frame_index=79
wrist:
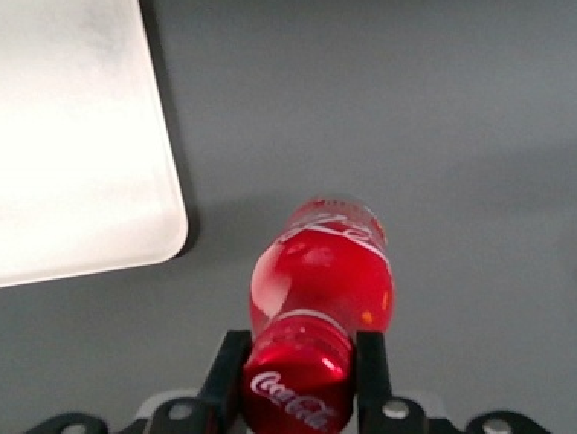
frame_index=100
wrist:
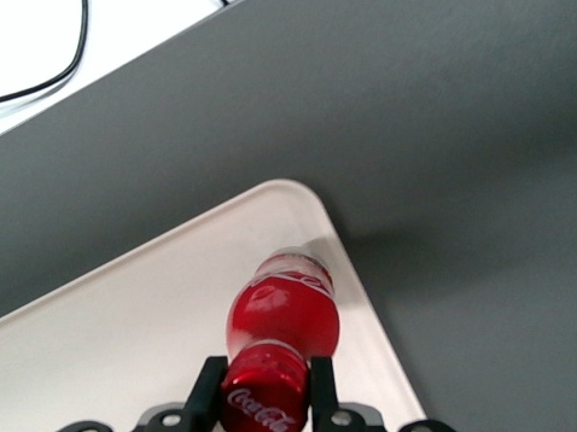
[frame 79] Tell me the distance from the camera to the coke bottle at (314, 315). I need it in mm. 144
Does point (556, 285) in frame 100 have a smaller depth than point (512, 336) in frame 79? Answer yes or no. Yes.
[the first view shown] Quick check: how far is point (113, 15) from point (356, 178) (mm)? 236
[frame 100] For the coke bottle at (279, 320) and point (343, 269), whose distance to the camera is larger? point (343, 269)
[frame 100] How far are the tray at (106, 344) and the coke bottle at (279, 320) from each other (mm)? 244
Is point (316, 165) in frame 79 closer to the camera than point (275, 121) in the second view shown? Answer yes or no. No.
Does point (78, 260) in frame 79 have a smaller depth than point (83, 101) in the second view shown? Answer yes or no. No.
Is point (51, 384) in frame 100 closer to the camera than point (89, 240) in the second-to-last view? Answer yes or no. Yes.
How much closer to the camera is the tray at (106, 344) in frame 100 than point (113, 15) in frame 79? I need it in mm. 104
